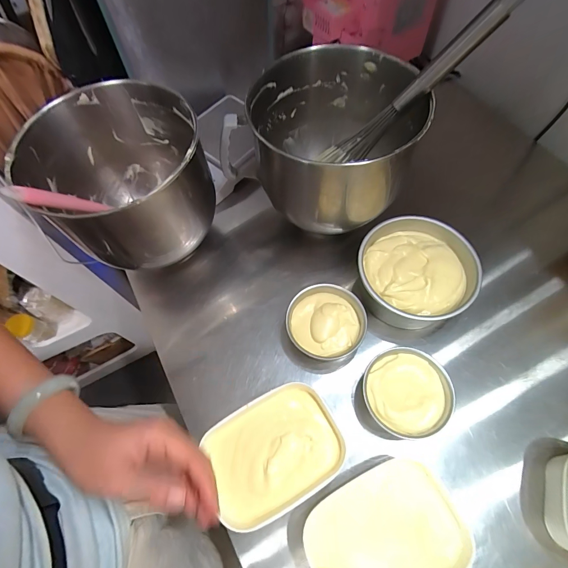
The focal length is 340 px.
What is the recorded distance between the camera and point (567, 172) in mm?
691

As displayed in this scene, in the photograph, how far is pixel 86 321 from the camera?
3.127ft

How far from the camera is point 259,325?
51.4cm

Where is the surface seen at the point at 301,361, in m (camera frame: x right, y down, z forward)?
(0.026, 0.112, 0.485)

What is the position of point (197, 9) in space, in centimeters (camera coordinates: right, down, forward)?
(-14.5, -46.2, 56.6)

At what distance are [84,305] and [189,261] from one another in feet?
1.560

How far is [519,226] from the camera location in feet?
2.714

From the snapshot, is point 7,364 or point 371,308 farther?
point 371,308

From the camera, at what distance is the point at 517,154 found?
735 mm

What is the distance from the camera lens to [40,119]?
42.6 centimetres

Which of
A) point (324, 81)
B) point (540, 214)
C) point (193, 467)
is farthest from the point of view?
point (540, 214)

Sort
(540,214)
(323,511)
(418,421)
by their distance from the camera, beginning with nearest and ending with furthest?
(323,511), (418,421), (540,214)

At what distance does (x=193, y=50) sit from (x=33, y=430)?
636mm

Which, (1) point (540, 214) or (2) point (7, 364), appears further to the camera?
(1) point (540, 214)

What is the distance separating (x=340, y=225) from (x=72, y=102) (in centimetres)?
41.4

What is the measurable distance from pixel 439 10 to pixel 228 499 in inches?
40.62

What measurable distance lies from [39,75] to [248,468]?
27.02 inches

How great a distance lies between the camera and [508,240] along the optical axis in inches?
33.89

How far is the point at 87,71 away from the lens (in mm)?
542

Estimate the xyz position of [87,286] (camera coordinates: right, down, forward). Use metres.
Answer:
(-0.478, 0.006, 0.817)

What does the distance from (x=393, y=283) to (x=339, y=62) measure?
0.320 metres

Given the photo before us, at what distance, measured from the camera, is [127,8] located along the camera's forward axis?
1.682 ft

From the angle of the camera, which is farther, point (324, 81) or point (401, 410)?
point (324, 81)
